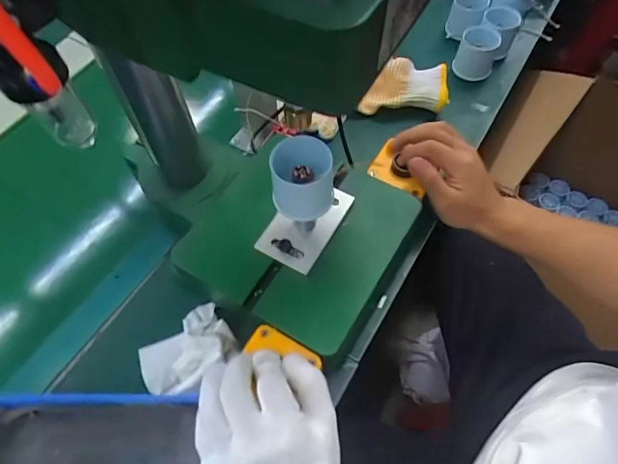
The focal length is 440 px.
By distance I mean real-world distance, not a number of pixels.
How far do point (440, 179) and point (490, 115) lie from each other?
0.751 feet

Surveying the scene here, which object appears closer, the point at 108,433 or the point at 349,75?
the point at 349,75

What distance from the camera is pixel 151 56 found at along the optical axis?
0.222 m

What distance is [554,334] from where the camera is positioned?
2.109 ft

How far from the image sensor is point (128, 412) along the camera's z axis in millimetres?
413

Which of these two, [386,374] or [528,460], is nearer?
[528,460]

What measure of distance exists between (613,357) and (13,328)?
0.730 metres

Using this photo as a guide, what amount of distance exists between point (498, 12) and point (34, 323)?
766 mm

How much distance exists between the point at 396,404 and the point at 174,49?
1188mm

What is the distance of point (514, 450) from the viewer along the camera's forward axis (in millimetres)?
435

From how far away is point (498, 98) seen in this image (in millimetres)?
626

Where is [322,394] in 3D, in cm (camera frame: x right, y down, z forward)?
(1.1, 13.3, 35.5)

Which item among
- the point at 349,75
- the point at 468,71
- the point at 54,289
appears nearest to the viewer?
the point at 349,75

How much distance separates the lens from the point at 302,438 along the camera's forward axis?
0.324 m

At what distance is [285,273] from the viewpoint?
0.412 m

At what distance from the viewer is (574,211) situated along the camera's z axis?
1.325 meters

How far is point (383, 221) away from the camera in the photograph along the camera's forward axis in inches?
17.71

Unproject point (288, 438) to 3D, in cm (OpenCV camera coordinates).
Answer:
(-1.5, 15.1, 31.8)

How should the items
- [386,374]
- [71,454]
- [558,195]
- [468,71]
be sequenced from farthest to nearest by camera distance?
[558,195] → [386,374] → [468,71] → [71,454]

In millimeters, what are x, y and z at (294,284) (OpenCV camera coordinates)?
(-14, 50, 414)

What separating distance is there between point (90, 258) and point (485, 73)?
1.996 ft

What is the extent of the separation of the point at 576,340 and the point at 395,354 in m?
0.627

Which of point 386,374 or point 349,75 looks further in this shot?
point 386,374
